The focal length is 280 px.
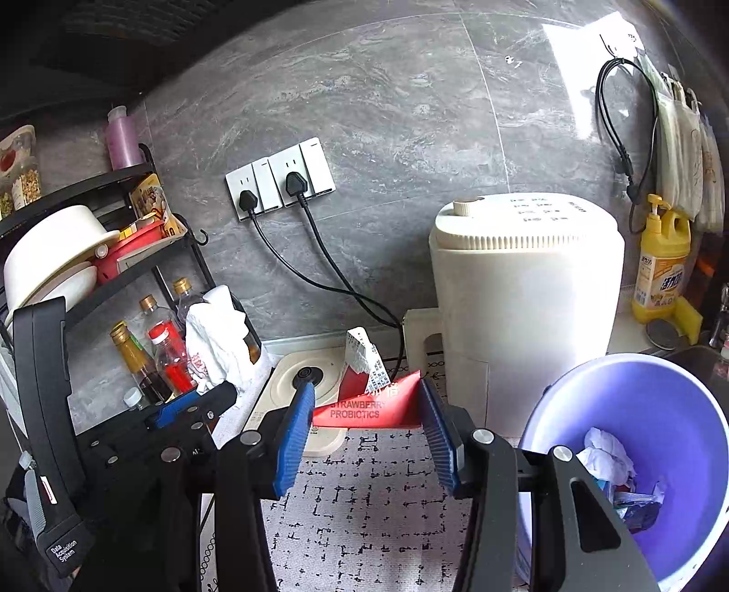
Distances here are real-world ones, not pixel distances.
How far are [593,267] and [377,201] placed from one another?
310 millimetres

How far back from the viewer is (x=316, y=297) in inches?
19.50

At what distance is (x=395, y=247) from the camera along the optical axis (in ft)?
1.404

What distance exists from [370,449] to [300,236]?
0.342 m

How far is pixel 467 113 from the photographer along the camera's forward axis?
0.302 m

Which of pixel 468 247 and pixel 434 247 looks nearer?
pixel 468 247

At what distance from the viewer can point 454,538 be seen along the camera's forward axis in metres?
0.210

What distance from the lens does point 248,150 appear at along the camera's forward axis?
0.369m

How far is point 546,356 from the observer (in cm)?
21.3

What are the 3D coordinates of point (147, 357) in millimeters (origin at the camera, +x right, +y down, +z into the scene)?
(-375, 78, 373)

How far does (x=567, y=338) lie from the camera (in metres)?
0.198

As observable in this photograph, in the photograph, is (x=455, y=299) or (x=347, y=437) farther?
(x=347, y=437)

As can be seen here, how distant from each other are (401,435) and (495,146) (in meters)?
0.431

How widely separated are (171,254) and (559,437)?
0.573m

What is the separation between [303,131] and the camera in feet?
1.143

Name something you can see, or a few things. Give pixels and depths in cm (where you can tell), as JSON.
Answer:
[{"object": "purple bin", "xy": [684, 410]}, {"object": "red carton", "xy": [365, 405], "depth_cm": 11.4}, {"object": "white appliance", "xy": [524, 296], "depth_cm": 19.4}]

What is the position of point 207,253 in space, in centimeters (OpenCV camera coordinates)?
(-30.7, -11.4, 47.7)

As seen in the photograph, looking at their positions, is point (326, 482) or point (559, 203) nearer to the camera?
point (559, 203)
